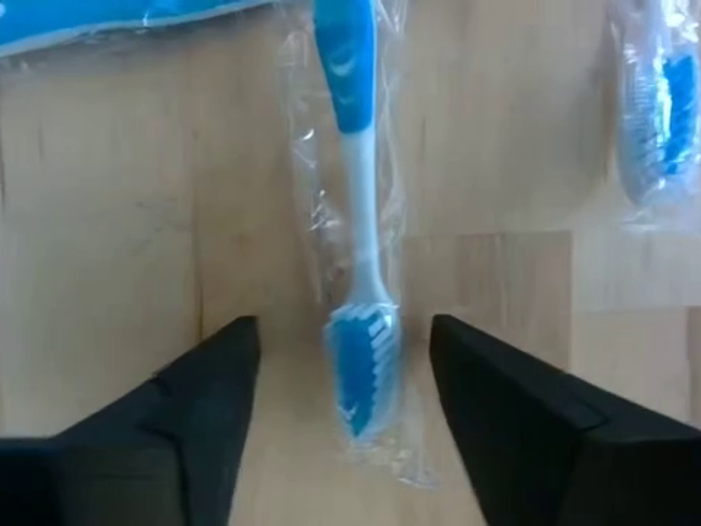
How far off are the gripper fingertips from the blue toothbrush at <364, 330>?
~2.9 centimetres
